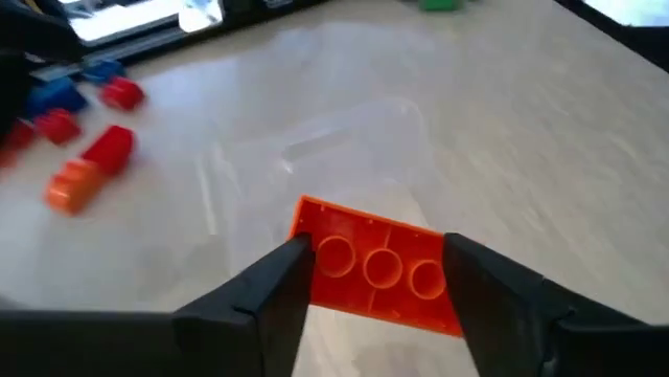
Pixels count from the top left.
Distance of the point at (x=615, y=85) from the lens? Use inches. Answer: Approx. 12.7 inches
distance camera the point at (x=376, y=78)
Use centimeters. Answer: Approx. 37.1 centimeters
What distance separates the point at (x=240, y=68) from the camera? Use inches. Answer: Approx. 16.2 inches
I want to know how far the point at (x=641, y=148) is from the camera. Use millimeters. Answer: Approx. 282 millimeters
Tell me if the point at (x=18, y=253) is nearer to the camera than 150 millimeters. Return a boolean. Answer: False
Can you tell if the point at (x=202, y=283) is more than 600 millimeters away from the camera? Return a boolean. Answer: False
